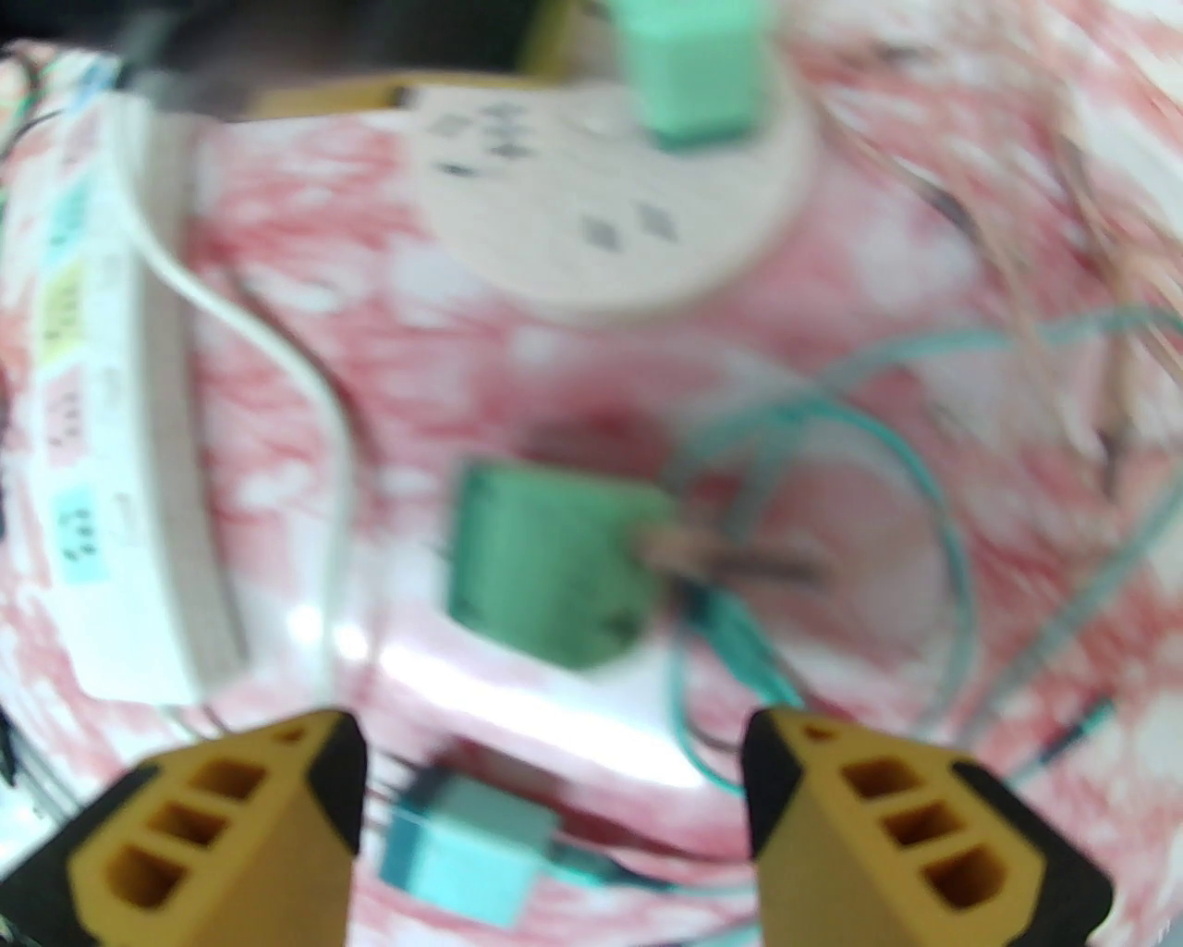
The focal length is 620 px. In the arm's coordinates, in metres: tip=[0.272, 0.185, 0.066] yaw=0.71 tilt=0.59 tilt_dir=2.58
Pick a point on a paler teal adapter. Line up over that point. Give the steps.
Paler teal adapter: at (463, 862)
Going straight down, the gripper lands at: (615, 656)
Error right in the image ≈ -0.038 m
Error up in the image ≈ -0.058 m
Image right, in the arm's axes = (cos(yaw), sin(yaw)) = (cos(0.71), sin(0.71)) = (0.758, 0.652)
Image up, in the arm's axes = (-sin(yaw), cos(yaw)) = (-0.652, 0.758)
Move = error right · image right + error up · image up = -0.038 · (0.758, 0.652) + (-0.058) · (-0.652, 0.758) = (0.009, -0.069) m
New position = tip + move = (0.272, 0.185) + (0.009, -0.069) = (0.281, 0.116) m
Distance to move = √(0.009² + (-0.069)²) = 0.070 m
Lined up already (within 0.02 m)? 0.070 ≥ 0.02, so no
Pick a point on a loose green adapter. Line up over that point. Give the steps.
Loose green adapter: at (554, 566)
Going straight down, the gripper lands at: (615, 656)
Error right in the image ≈ -0.006 m
Error up in the image ≈ 0.029 m
Image right, in the arm's axes = (cos(yaw), sin(yaw)) = (cos(0.71), sin(0.71)) = (0.758, 0.652)
Image up, in the arm's axes = (-sin(yaw), cos(yaw)) = (-0.652, 0.758)
Move = error right · image right + error up · image up = -0.006 · (0.758, 0.652) + 0.029 · (-0.652, 0.758) = (-0.023, 0.018) m
New position = tip + move = (0.272, 0.185) + (-0.023, 0.018) = (0.249, 0.203) m
Distance to move = √((-0.023)² + 0.018²) = 0.029 m
Lined up already (within 0.02 m)? 0.029 ≥ 0.02, so no
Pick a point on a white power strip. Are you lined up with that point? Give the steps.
White power strip: at (100, 416)
Going straight down, the gripper lands at: (615, 656)
Error right in the image ≈ -0.161 m
Error up in the image ≈ 0.067 m
Image right, in the arm's axes = (cos(yaw), sin(yaw)) = (cos(0.71), sin(0.71)) = (0.758, 0.652)
Image up, in the arm's axes = (-sin(yaw), cos(yaw)) = (-0.652, 0.758)
Move = error right · image right + error up · image up = -0.161 · (0.758, 0.652) + 0.067 · (-0.652, 0.758) = (-0.166, -0.054) m
New position = tip + move = (0.272, 0.185) + (-0.166, -0.054) = (0.106, 0.131) m
Distance to move = √((-0.166)² + (-0.054)²) = 0.175 m
Lined up (within 0.02 m)? 0.175 ≥ 0.02, so no
